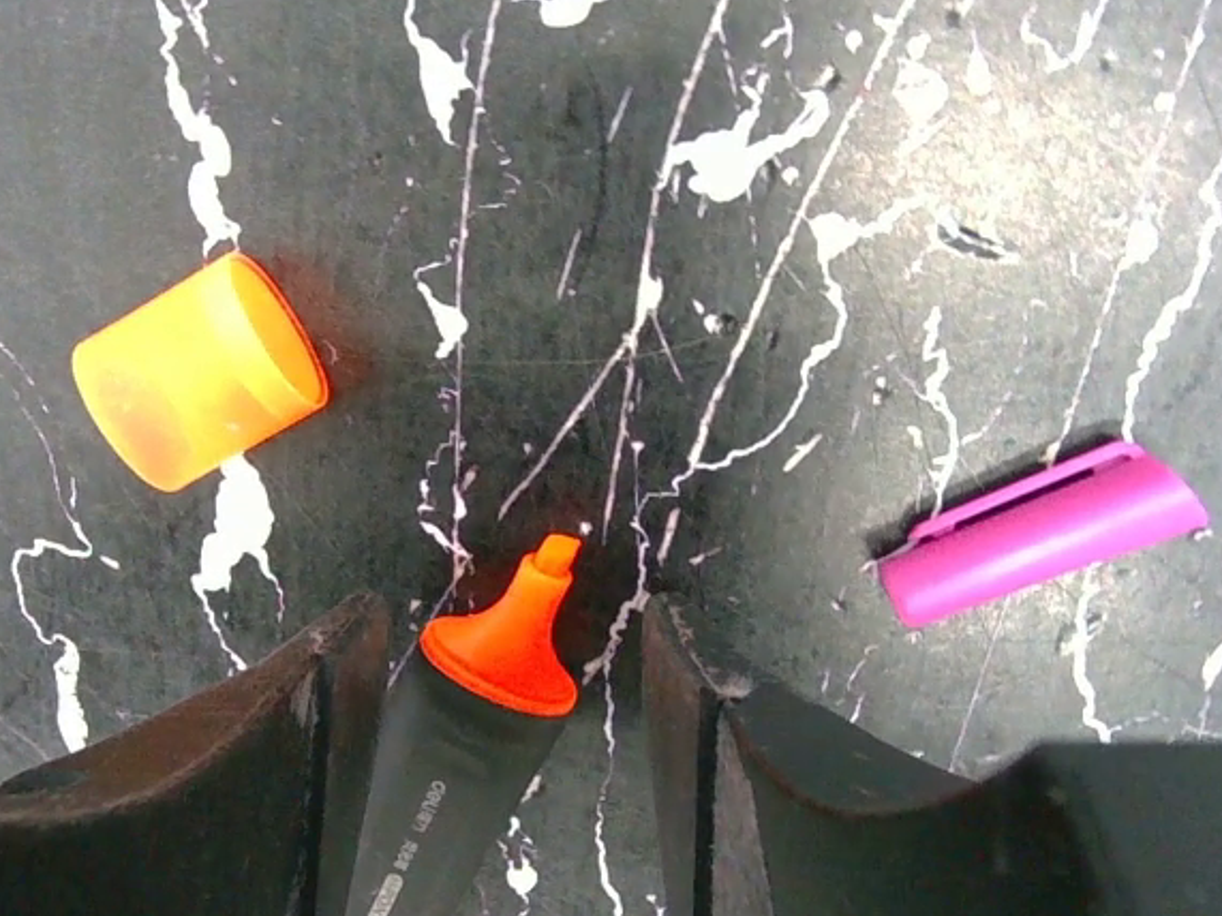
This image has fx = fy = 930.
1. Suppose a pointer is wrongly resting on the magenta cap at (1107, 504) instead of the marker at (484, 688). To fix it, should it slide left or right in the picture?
Left
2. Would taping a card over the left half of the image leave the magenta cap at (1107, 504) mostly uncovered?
Yes
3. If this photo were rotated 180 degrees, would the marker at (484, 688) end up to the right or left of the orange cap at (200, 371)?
Left
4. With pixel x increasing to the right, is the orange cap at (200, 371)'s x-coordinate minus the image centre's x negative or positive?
Negative
